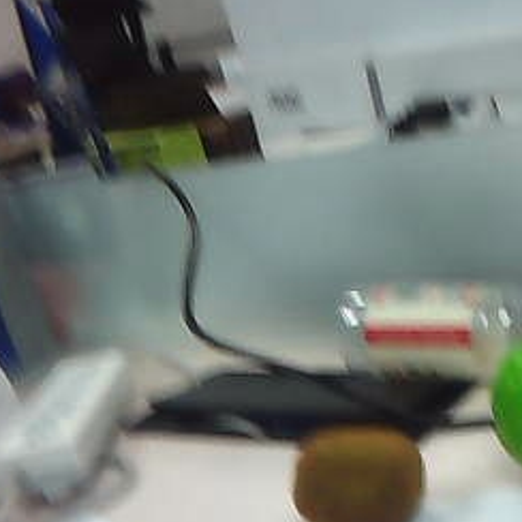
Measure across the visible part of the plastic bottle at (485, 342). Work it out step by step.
Physical span ≈ 6.7 cm
Endpoints: (485, 283), (485, 381)
Apparent span = 381 − 283 = 98 px
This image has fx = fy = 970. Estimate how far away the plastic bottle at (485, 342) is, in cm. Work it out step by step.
Distance = focal length × physical span ÷ apparent span = 970 × 6.7 ÷ 98 = 66.3 cm
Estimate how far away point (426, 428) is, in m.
0.62
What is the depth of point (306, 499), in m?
0.51
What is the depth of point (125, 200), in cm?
85.9
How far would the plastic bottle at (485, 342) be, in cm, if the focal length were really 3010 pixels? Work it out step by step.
Distance = focal length × physical span ÷ apparent span = 3010 × 6.7 ÷ 98 = 205.8 cm
